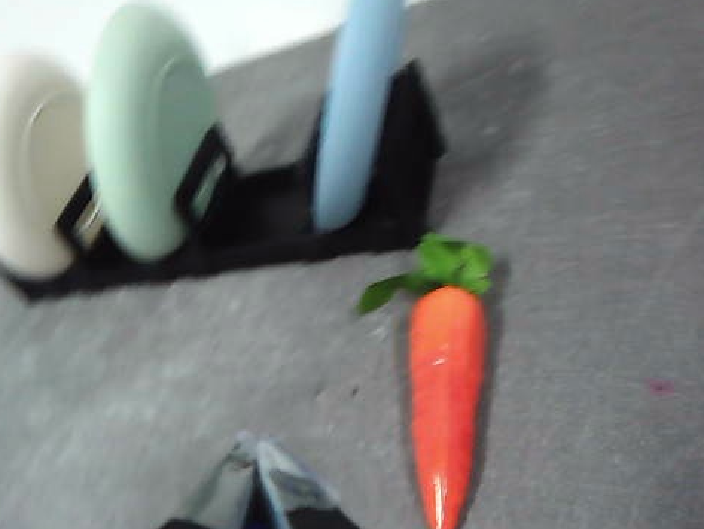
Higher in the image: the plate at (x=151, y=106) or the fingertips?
the plate at (x=151, y=106)
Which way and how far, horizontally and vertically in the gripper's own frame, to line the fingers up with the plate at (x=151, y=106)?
left: 7.0cm and up: 4.7cm
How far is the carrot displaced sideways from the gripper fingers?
right: 10.5cm
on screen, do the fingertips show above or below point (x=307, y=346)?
below
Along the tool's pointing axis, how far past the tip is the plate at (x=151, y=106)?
35.8cm
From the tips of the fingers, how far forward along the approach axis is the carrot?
22.6cm
